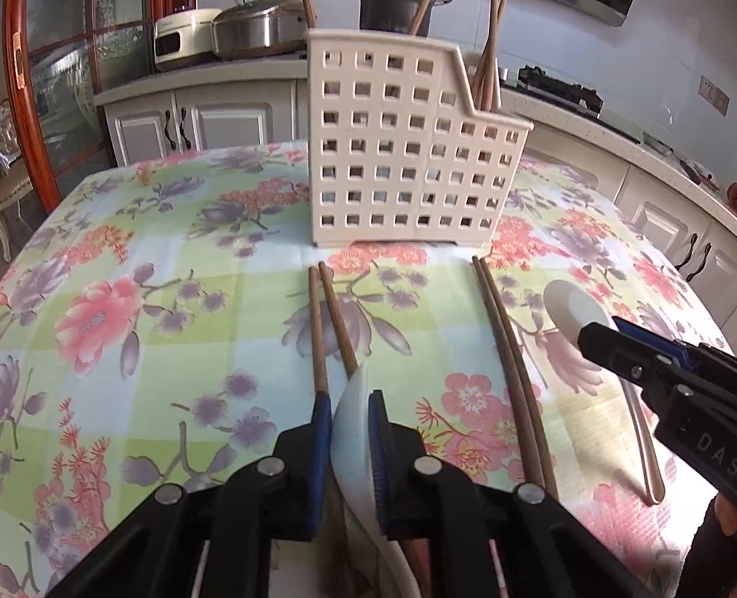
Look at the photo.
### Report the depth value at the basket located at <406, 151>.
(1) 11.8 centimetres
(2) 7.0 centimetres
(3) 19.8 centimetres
3

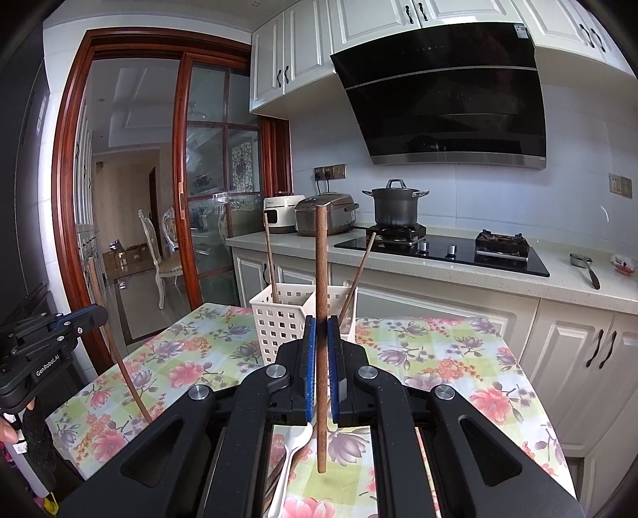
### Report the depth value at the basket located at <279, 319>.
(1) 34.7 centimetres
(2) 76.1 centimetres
1

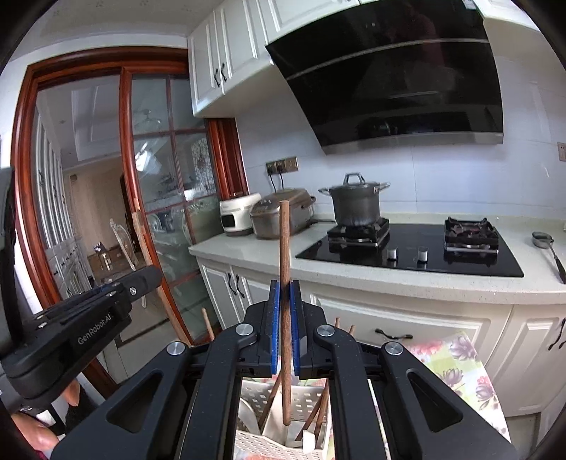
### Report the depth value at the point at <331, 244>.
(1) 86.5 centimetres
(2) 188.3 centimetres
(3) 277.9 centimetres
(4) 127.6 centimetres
1

